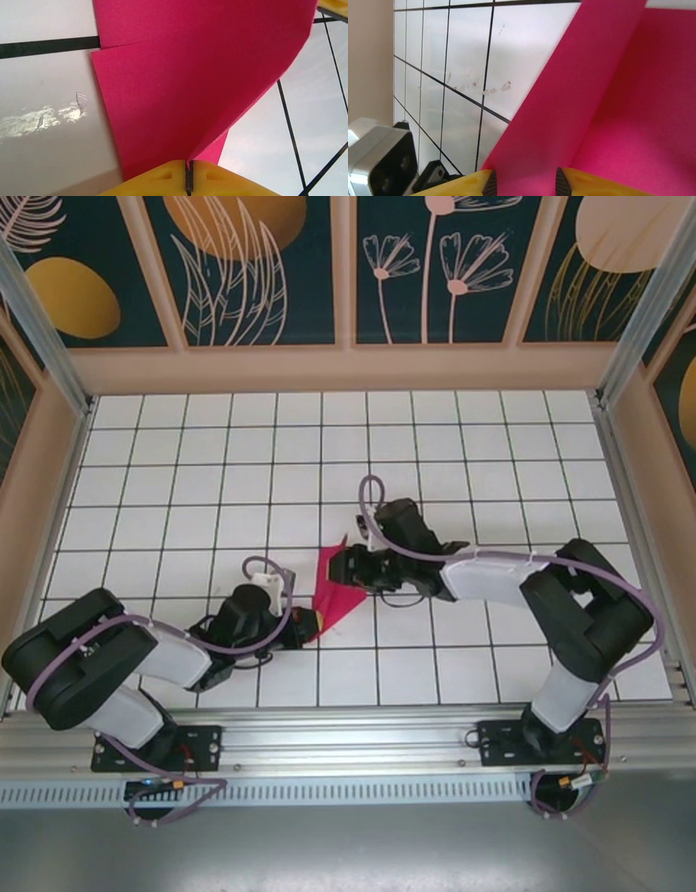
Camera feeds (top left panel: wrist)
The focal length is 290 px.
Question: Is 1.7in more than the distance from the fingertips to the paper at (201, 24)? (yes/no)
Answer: No.

